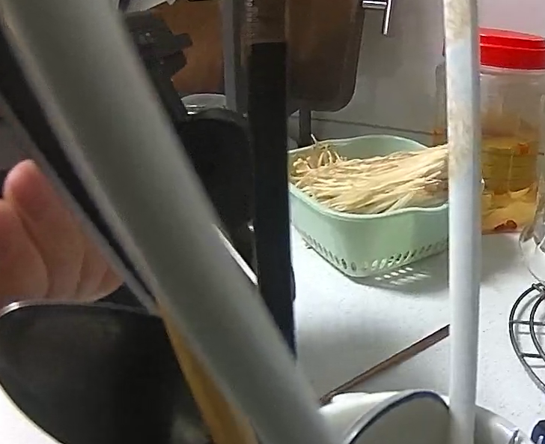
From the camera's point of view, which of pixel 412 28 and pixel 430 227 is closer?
pixel 430 227

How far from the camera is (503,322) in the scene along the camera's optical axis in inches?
13.29

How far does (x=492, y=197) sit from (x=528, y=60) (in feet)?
0.391

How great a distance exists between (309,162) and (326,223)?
100 millimetres

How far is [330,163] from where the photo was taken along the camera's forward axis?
435 millimetres

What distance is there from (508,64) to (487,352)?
0.228 m

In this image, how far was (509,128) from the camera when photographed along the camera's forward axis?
417 mm

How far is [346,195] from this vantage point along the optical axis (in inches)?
15.61

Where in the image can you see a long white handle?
(462, 214)

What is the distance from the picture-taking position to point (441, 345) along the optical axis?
1.063ft

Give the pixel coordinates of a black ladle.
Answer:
(87, 379)

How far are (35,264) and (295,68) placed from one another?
0.393 m

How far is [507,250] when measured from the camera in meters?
0.421

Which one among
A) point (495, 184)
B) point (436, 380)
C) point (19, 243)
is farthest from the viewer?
point (495, 184)

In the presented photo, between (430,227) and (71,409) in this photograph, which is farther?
(430,227)

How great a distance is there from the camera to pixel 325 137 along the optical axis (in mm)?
595

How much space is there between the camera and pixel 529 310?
34.5 cm

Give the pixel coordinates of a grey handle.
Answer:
(162, 176)

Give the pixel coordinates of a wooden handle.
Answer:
[237,439]

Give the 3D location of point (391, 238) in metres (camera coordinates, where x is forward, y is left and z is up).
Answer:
(0.363, -0.079, -0.011)

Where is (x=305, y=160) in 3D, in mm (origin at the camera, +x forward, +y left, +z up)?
(451, -26, 50)
